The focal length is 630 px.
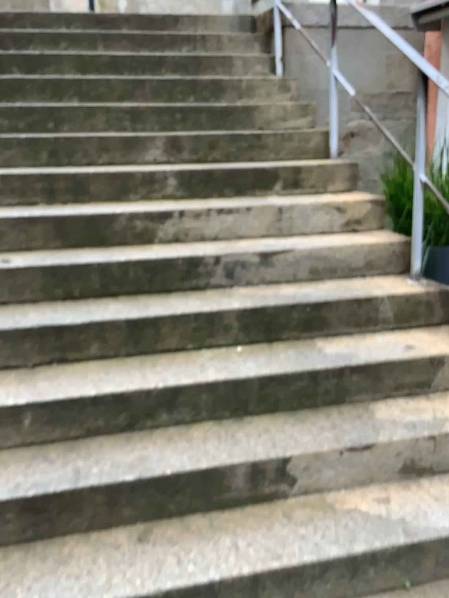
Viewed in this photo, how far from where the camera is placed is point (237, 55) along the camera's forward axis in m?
4.63

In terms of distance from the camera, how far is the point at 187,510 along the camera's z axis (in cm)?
204

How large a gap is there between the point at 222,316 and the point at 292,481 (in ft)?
2.76

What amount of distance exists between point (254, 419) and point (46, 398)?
2.44 ft

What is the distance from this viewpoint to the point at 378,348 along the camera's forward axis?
258 centimetres

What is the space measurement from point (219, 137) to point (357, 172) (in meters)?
0.84

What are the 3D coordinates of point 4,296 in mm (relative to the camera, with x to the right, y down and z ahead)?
(-906, -12, 2587)

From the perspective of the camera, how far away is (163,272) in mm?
2876

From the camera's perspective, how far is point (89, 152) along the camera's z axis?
3.52m

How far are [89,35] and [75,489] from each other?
3.79m

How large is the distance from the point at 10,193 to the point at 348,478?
210 centimetres

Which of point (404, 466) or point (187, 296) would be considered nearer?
point (404, 466)

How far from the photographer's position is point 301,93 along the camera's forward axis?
4.40 m

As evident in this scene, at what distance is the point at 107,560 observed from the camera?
182 centimetres

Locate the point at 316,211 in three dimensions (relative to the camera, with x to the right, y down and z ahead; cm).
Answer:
(49, -47, 337)

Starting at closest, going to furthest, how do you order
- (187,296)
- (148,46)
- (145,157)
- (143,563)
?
1. (143,563)
2. (187,296)
3. (145,157)
4. (148,46)

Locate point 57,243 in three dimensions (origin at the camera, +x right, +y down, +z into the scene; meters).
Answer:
(-0.77, -0.26, 2.90)

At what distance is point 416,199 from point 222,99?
1579mm

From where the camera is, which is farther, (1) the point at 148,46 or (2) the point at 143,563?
(1) the point at 148,46

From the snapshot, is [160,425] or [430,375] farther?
[430,375]

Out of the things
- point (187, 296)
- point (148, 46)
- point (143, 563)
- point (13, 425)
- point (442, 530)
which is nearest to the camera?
point (143, 563)

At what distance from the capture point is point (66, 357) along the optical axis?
2.39 meters

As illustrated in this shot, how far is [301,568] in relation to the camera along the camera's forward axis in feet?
6.05
